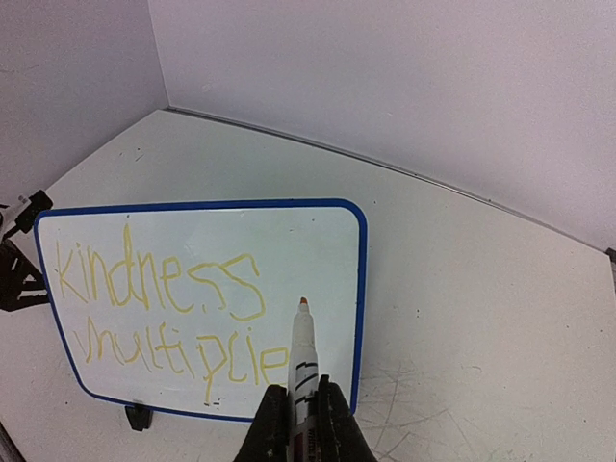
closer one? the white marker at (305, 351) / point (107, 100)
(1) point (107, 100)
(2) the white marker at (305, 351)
(2)
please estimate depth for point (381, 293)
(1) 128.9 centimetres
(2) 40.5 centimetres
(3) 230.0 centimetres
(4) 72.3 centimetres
(2)
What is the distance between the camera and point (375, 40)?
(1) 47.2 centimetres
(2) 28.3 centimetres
(1)
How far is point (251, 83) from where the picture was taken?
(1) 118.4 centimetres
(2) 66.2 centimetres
(2)
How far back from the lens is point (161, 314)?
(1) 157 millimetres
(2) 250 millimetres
(2)
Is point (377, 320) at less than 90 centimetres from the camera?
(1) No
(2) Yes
(2)
